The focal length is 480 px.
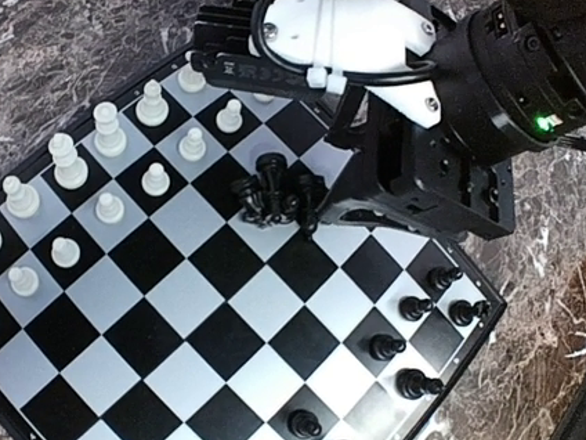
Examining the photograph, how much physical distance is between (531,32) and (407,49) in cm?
5.4

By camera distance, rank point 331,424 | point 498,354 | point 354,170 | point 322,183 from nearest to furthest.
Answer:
point 354,170 < point 331,424 < point 322,183 < point 498,354

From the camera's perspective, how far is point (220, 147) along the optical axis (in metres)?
0.28

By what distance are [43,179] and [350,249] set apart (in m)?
0.19

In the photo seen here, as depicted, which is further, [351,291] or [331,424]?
[351,291]

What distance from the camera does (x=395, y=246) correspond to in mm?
298

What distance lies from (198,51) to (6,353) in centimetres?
18.6

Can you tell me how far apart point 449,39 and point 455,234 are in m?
0.08

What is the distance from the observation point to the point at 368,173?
0.602 feet

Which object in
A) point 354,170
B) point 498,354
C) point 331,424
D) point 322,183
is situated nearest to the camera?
point 354,170

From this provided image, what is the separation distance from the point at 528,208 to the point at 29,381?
0.38 metres

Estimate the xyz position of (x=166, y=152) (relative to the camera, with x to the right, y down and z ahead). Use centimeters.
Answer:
(-7.4, -4.0, 27.2)

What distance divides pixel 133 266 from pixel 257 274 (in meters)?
0.07

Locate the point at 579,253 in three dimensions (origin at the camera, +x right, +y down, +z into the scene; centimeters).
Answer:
(25.5, 2.8, 36.9)

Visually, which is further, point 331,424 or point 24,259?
point 331,424

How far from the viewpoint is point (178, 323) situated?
24.7 cm

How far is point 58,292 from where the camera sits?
23.2cm

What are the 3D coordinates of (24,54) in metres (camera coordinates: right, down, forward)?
(-0.186, -0.119, 0.282)

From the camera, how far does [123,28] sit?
30.9 centimetres

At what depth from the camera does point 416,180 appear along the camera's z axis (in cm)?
16.3

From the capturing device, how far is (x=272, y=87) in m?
0.17

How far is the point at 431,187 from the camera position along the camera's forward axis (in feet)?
0.55

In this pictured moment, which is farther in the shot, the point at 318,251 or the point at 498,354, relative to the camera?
the point at 498,354
